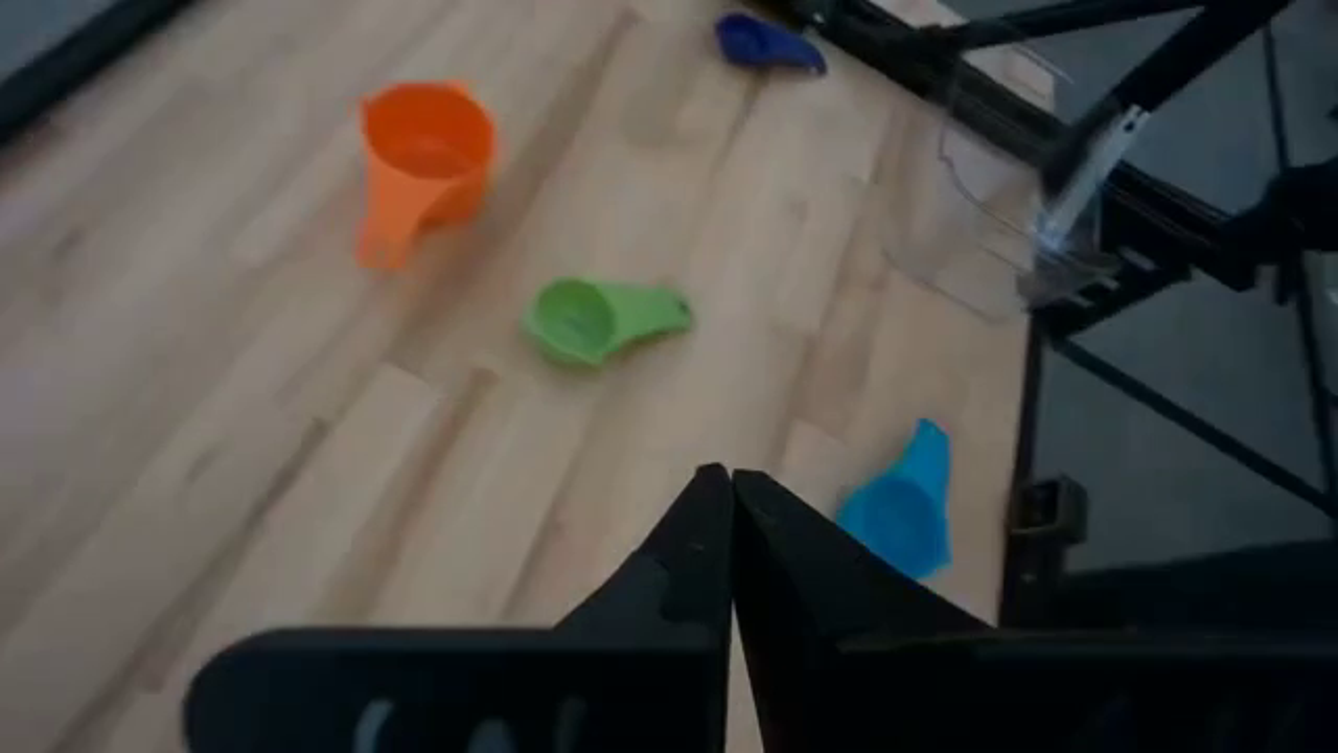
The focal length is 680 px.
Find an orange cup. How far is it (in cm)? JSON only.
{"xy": [425, 122], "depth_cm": 45.5}
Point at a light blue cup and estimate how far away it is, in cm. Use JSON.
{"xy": [893, 513], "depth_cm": 47.9}
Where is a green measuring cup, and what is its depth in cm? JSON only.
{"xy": [588, 316], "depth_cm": 47.1}
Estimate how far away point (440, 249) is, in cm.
46.9
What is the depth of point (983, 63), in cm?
75.8
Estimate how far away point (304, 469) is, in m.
0.387
